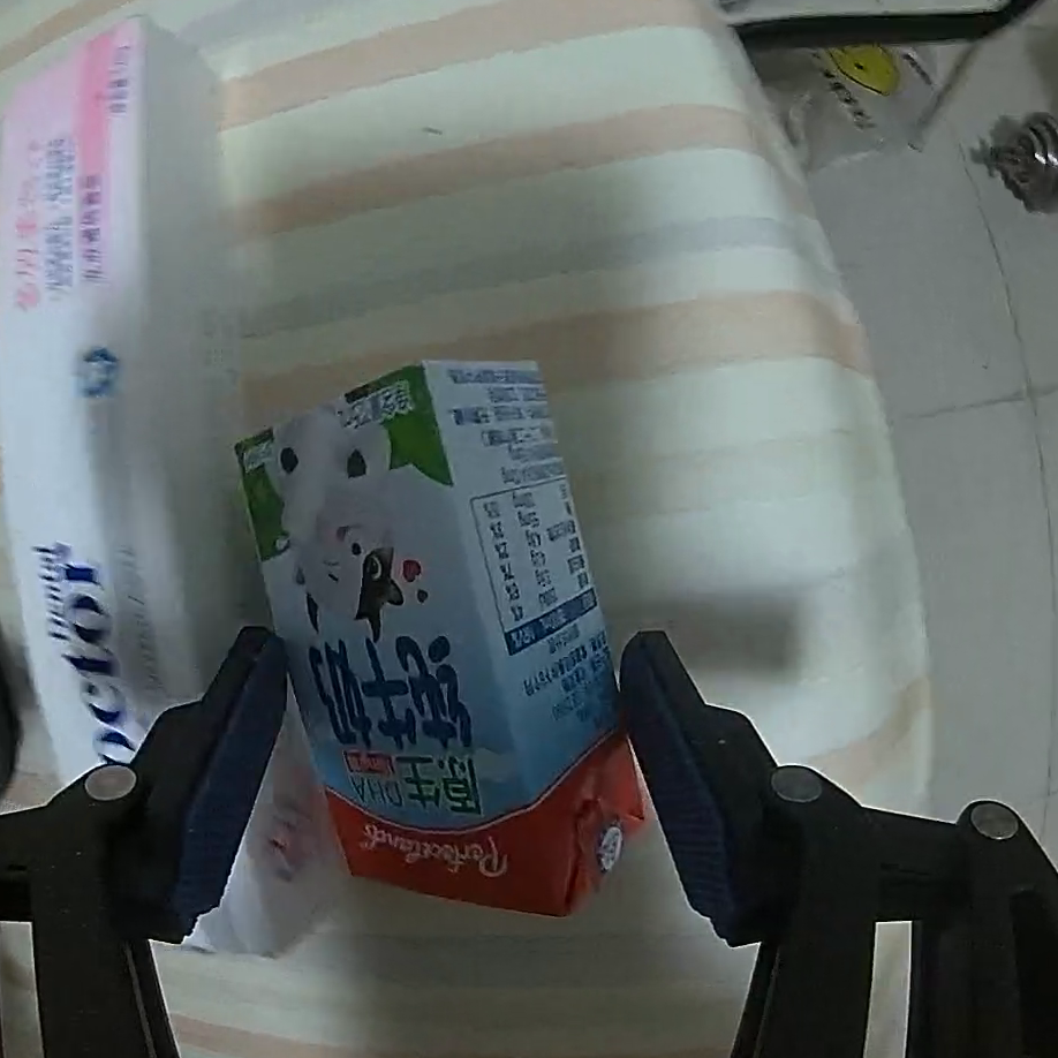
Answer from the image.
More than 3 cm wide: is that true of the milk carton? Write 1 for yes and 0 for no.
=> 1
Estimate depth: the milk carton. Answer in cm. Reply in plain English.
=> Around 9.4 cm.
